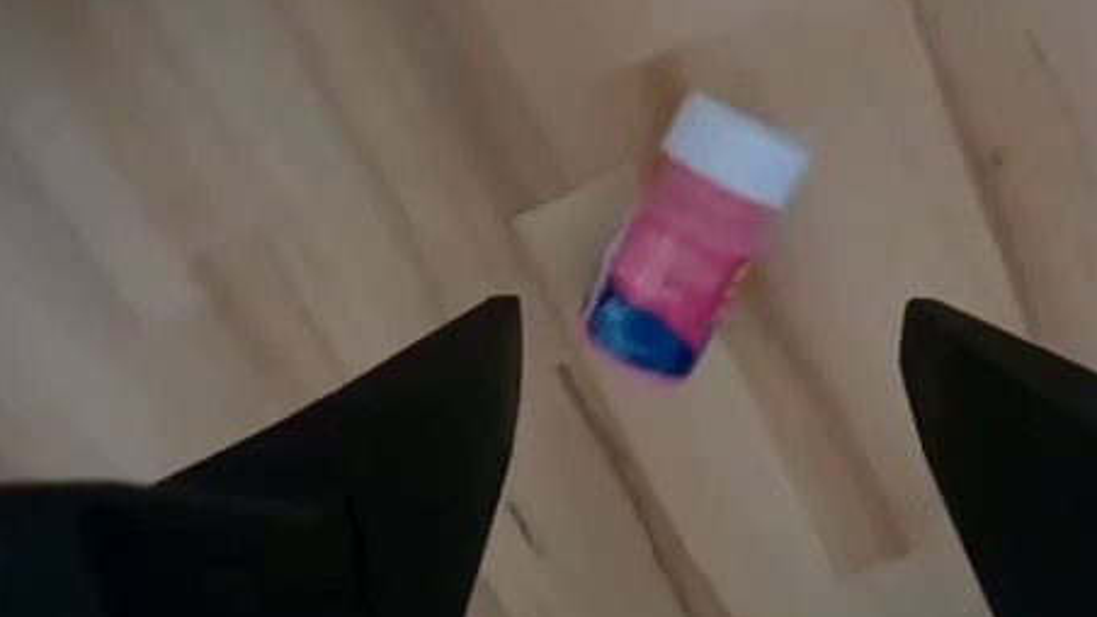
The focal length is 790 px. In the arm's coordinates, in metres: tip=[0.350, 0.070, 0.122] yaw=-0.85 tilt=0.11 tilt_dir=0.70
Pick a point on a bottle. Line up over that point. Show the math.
Bottle: pixel (688, 241)
Spot straight below the gripper: (697, 187)
Error right in the picture ≈ -0.002 m
Error up in the picture ≈ -0.014 m
Picture right, in the arm's axes = (cos(yaw), sin(yaw)) = (cos(-0.85), sin(-0.85)) = (0.660, -0.751)
Picture up, in the arm's axes = (-sin(yaw), cos(yaw)) = (0.751, 0.660)
Move = error right × picture right + error up × picture up = -0.002 × (0.660, -0.751) + (-0.014) × (0.751, 0.660) = (-0.012, -0.008) m
Goal = tip + move = (0.350, 0.070) + (-0.012, -0.008) = (0.338, 0.062) m
Distance to move = √((-0.012)² + (-0.008)²) = 0.014 m
Lined up to begin with (within 0.02 m)? 0.014 < 0.02, so yes
